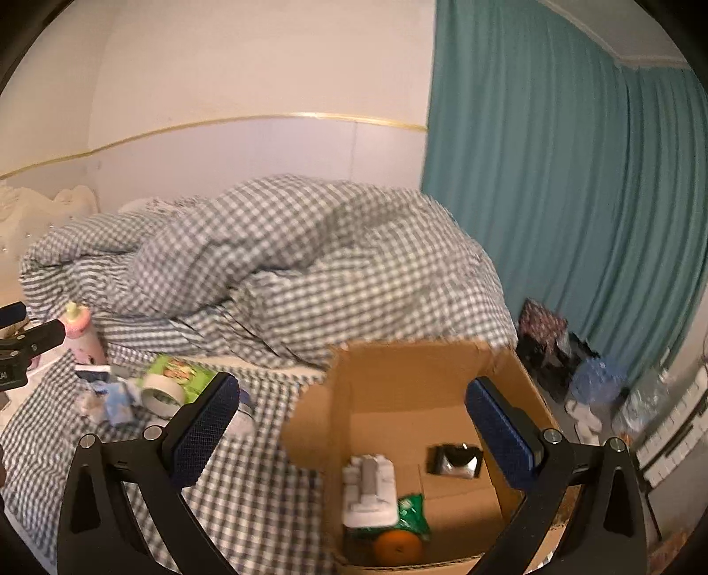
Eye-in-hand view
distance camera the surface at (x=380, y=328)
approximately 45.7 cm
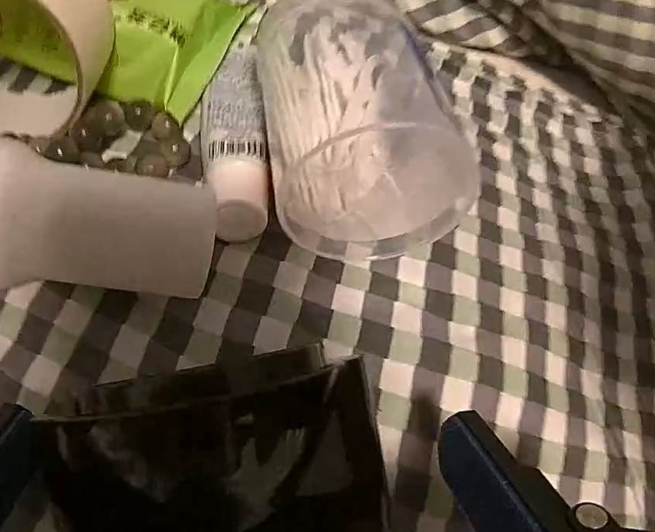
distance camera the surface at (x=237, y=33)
approximately 20.5 cm
